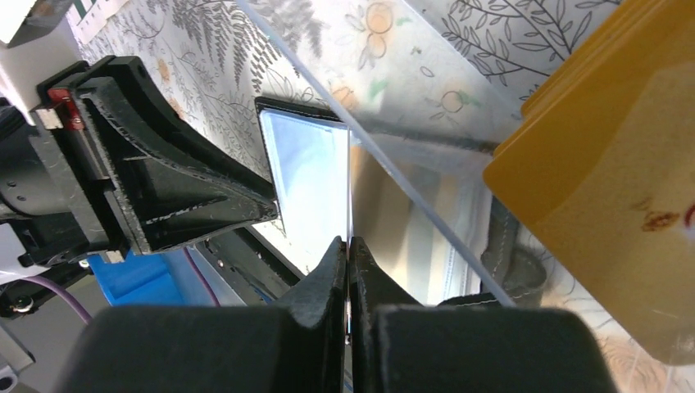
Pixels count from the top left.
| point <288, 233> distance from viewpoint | 26.0 centimetres |
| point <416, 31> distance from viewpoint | 12.7 centimetres |
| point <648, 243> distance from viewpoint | 6.3 centimetres |
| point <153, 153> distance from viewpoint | 18.5 centimetres |
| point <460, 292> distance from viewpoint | 15.9 centimetres |
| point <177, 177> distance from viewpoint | 20.5 centimetres |
